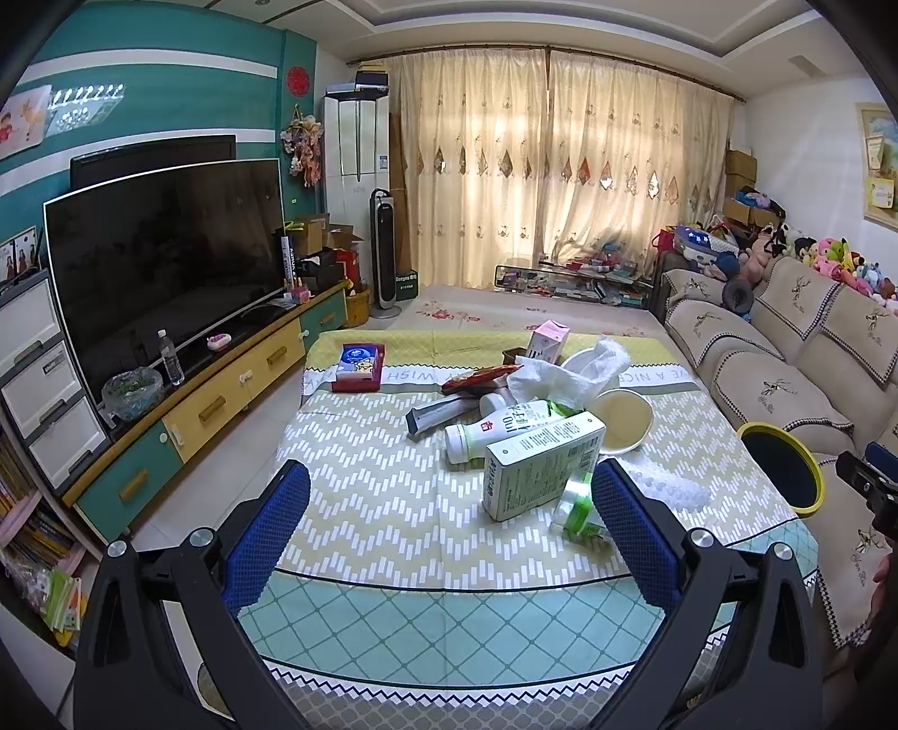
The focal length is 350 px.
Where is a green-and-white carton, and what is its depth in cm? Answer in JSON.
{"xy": [541, 466], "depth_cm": 28.3}
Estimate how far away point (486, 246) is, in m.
2.862
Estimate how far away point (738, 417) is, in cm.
103.5
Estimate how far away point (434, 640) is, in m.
0.198
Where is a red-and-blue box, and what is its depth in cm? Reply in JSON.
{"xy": [359, 368], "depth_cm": 47.3}
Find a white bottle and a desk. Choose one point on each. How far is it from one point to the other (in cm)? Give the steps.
White bottle: at (499, 429), depth ≈ 34.4 cm
Desk: at (392, 606), depth ≈ 22.2 cm
Offset across the image ≈ 15.6 cm
Depth offset = 34.4 - 22.2 = 12.2 cm
Total distance = sqrt(offset across the image^2 + depth offset^2) = sqrt(15.6^2 + 12.2^2) = 19.8 cm
